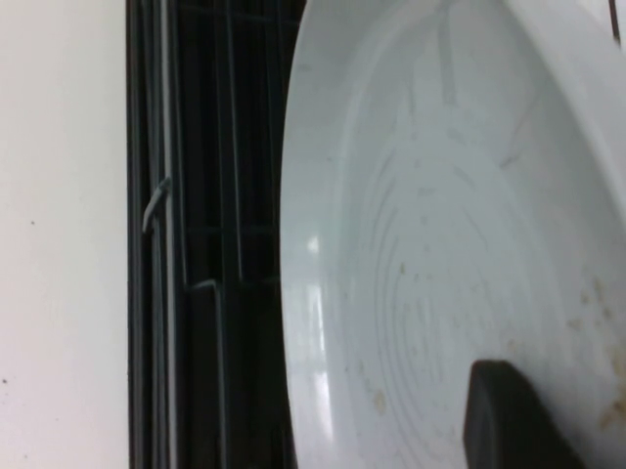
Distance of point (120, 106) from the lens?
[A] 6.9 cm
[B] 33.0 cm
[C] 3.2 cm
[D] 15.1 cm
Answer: [B] 33.0 cm
